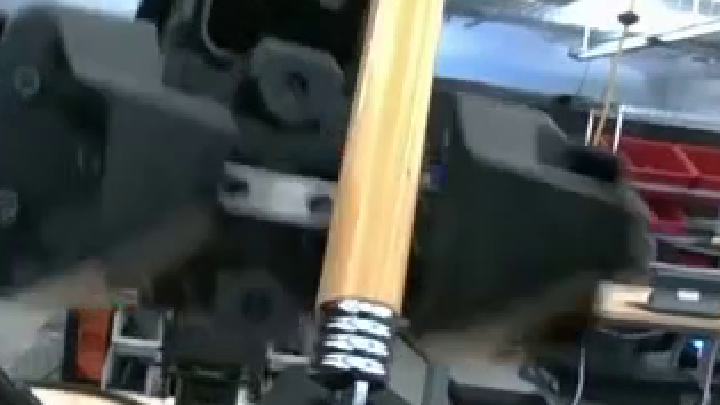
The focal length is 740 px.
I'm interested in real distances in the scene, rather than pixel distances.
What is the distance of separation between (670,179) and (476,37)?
4.819 ft

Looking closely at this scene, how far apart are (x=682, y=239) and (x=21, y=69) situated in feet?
14.217

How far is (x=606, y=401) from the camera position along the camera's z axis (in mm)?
2779

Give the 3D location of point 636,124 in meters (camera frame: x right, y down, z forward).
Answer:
(1.769, -0.489, 5.180)

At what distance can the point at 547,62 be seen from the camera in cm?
512.2

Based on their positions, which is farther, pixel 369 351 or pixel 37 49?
pixel 37 49

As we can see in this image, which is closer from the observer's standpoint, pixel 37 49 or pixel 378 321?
pixel 378 321

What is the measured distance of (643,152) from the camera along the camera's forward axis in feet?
15.644

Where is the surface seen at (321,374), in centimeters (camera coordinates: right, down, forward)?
(-0.5, 2.3, 9.6)

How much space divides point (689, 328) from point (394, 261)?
251.4 cm

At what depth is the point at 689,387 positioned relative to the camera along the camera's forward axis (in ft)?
9.726

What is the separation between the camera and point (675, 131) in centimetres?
522.1

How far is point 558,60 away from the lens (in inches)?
202.16

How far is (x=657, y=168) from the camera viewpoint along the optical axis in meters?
4.745

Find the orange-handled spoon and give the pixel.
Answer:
(382, 108)

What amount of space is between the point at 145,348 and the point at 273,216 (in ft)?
6.877

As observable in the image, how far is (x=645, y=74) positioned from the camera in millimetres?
5241
